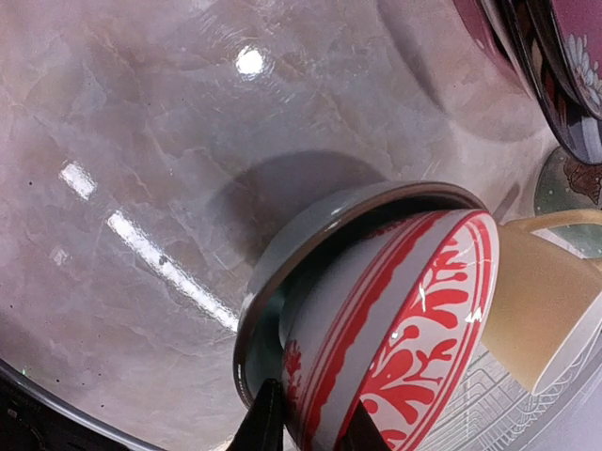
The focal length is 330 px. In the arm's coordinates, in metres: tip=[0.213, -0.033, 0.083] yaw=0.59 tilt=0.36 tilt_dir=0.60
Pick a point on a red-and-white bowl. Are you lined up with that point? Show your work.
Red-and-white bowl: pixel (386, 333)
Going straight down, the gripper lands at: (246, 267)
Offset right in the picture ≈ 0.012 m
Offset up in the picture ≈ 0.036 m, ignoring height (the point only appears below the landing spot because of the viewpoint)
Picture right, in the arm's axes = (cos(yaw), sin(yaw)) = (cos(0.59), sin(0.59)) = (0.831, 0.556)
Picture up, in the arm's axes = (-sin(yaw), cos(yaw)) = (-0.556, 0.831)
Move = offset right × picture right + offset up × picture up = 0.012 × (0.831, 0.556) + 0.036 × (-0.556, 0.831) = (-0.010, 0.037) m
Goal = tip + move = (0.213, -0.033) + (-0.010, 0.037) = (0.203, 0.004) m
Distance to move = √((-0.010)² + 0.037²) = 0.038 m
Lined up (within 0.02 m)? 0.038 ≥ 0.02, so no
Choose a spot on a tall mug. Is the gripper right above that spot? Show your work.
Tall mug: pixel (544, 319)
Going straight down, the gripper lands at: (246, 267)
Offset right in the picture ≈ 0.120 m
Offset up in the picture ≈ -0.013 m
Picture right, in the arm's axes = (cos(yaw), sin(yaw)) = (cos(0.59), sin(0.59)) = (0.831, 0.556)
Picture up, in the arm's axes = (-sin(yaw), cos(yaw)) = (-0.556, 0.831)
Move = offset right × picture right + offset up × picture up = 0.120 × (0.831, 0.556) + (-0.013) × (-0.556, 0.831) = (0.107, 0.056) m
Goal = tip + move = (0.213, -0.033) + (0.107, 0.056) = (0.320, 0.023) m
Distance to move = √(0.107² + 0.056²) = 0.121 m
Lined up (within 0.02 m)? 0.121 ≥ 0.02, so no
